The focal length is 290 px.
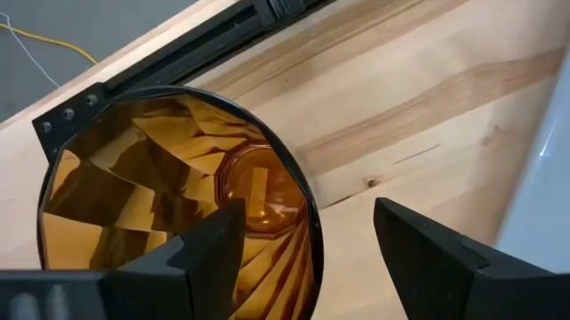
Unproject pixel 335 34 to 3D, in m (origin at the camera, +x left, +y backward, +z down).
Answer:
(-0.031, -0.178, -0.078)

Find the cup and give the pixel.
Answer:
[161, 204]

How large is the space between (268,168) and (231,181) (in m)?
0.027

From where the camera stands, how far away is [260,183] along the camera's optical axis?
0.188m

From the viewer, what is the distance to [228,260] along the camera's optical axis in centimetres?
8.3

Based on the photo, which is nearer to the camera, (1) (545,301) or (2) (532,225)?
(1) (545,301)

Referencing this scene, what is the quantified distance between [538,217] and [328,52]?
154 millimetres

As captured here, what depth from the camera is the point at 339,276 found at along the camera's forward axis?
0.612 ft

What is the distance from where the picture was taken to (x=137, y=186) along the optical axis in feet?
0.619

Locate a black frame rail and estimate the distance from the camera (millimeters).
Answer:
[178,53], 184 millimeters

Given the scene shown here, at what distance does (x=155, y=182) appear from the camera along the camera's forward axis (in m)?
0.191

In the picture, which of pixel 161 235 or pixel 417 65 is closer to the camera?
pixel 417 65

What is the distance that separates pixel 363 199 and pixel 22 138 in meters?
0.256

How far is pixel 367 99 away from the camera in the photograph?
177 mm

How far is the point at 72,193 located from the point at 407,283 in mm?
186

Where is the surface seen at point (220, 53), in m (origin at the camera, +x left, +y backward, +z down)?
(0.041, -0.185, -0.068)

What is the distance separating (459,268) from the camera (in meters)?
0.061

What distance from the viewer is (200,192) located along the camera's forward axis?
0.644 feet
